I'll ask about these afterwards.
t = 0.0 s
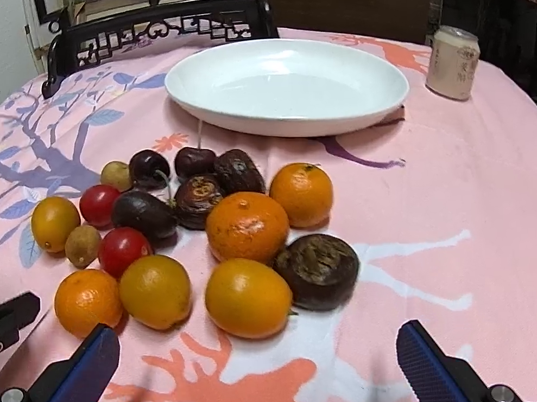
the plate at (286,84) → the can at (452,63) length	0.214 metres
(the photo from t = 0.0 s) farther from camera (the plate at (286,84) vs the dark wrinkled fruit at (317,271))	the plate
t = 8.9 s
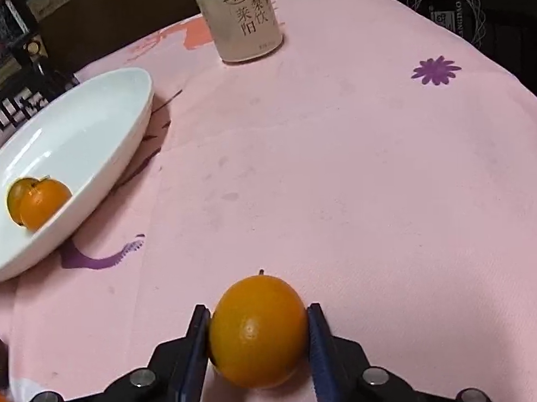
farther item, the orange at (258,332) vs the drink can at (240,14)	the drink can
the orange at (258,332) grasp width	0.033 metres
